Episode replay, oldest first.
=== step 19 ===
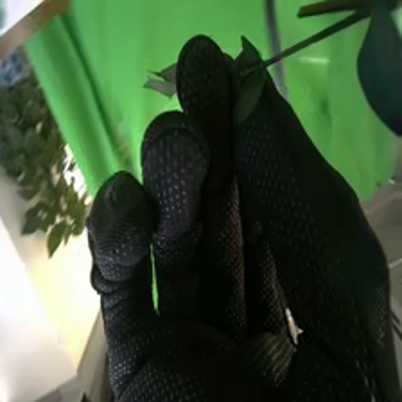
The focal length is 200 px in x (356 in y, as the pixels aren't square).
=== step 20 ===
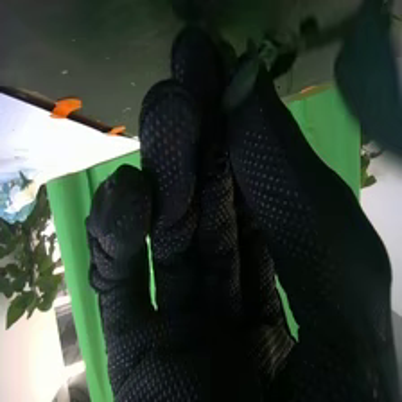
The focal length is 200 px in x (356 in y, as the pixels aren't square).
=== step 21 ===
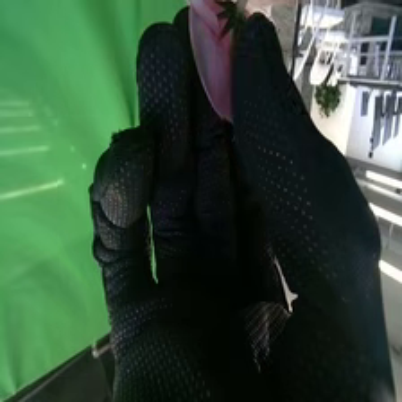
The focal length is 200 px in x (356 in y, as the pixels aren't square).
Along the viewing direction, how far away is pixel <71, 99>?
about 3.2 ft
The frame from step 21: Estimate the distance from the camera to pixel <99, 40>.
about 3.4 ft
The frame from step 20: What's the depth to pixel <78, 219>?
about 4.3 ft
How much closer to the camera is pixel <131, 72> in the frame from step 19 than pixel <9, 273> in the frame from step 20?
3.9 ft
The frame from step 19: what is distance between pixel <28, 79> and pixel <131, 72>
about 7.0 ft
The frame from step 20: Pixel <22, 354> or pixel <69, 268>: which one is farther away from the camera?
pixel <22, 354>
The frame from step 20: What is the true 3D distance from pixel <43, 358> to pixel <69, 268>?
about 7.6 ft
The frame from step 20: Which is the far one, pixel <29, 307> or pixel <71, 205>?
pixel <29, 307>
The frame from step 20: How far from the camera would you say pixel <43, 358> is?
about 9.4 ft
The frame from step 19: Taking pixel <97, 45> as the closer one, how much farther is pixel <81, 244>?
about 6.5 ft
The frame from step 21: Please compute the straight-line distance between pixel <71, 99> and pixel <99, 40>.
about 0.7 ft
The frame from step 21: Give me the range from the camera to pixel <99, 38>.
about 3.4 ft
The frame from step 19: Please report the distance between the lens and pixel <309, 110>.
about 4.4 ft
